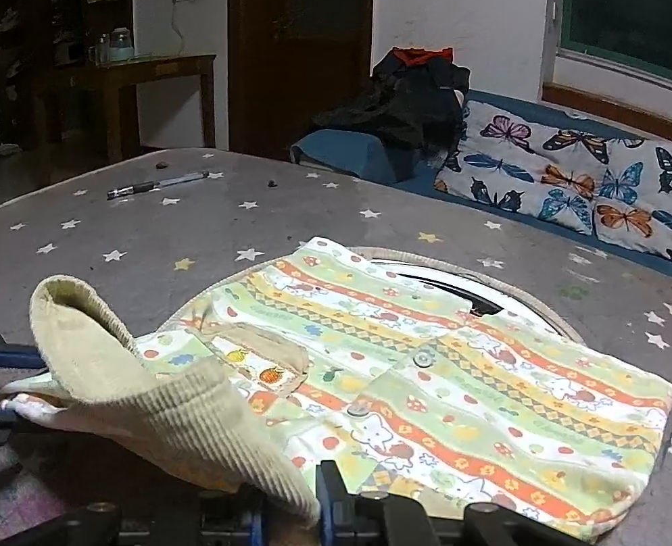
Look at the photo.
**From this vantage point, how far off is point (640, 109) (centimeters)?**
Maybe 205.6 cm.

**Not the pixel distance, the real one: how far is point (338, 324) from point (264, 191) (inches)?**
I get 12.3 in.

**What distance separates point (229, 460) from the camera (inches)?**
Close to 3.7 in.

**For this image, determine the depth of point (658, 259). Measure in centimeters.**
Around 153.2 cm.

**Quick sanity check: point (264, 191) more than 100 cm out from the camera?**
no

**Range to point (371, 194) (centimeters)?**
I'd estimate 64.4 cm.

